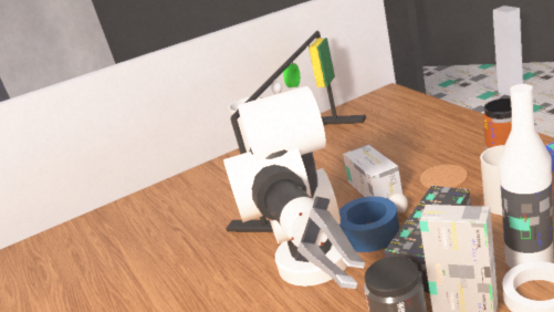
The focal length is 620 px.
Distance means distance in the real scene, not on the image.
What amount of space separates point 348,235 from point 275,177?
0.269m

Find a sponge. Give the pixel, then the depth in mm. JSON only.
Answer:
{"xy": [322, 62], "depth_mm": 1468}

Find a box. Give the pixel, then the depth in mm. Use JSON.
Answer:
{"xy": [372, 173], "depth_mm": 1187}

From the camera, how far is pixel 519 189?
2.840 feet

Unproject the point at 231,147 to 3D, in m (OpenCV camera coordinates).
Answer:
(-0.112, -0.021, 1.604)

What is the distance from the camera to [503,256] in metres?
0.981

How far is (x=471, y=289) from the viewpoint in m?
0.847

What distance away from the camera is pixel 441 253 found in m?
0.838

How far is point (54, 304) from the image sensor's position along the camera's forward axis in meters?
1.181

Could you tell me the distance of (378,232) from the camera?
1.066 meters

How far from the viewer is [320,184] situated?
39.51 inches

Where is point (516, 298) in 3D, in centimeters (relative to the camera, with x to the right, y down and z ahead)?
(34.8, 20.7, 85.6)

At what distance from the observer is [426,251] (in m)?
0.847
